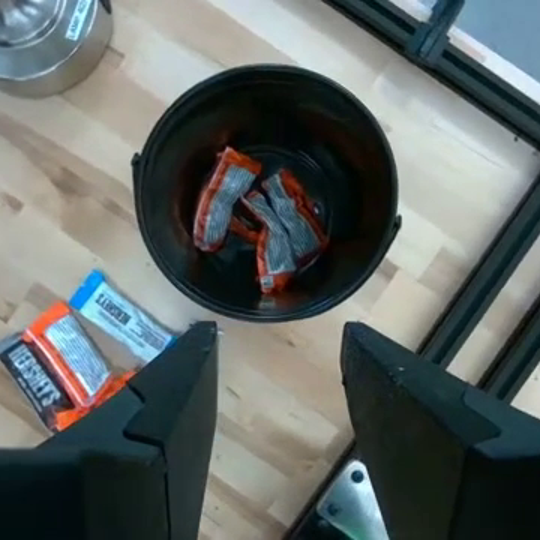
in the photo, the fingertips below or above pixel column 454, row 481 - above
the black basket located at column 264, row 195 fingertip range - 27.8 cm
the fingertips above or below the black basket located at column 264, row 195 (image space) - below
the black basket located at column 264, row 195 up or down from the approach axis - down
